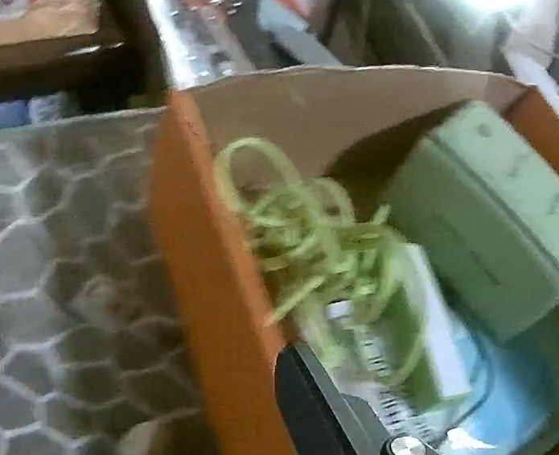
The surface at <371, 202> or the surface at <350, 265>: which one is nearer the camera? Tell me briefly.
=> The surface at <350, 265>.
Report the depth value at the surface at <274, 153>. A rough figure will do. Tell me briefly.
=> Roughly 10 inches.
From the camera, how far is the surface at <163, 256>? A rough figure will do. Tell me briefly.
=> 10 inches or so.
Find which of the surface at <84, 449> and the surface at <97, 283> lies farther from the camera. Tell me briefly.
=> I'd go with the surface at <97, 283>.
